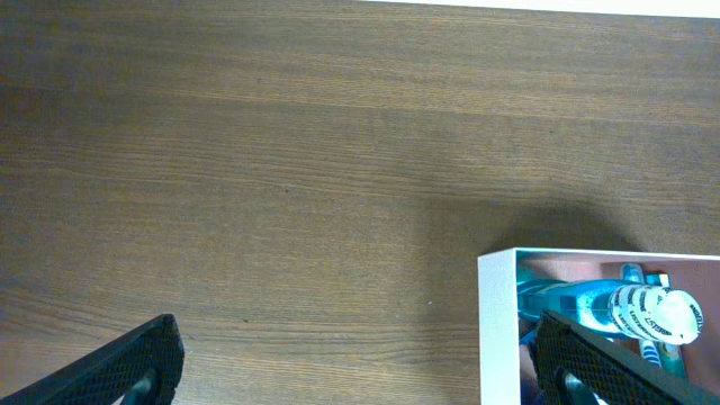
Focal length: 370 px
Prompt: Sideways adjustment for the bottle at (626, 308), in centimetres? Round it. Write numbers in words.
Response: sixteen centimetres to the right

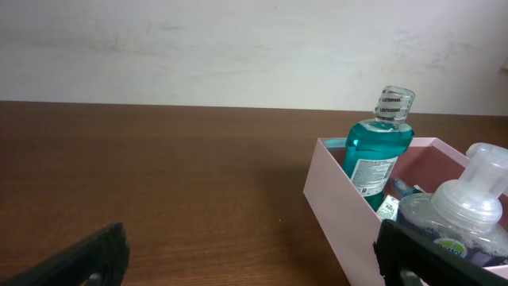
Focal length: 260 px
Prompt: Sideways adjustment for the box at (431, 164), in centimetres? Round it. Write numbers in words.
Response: twenty-six centimetres to the right

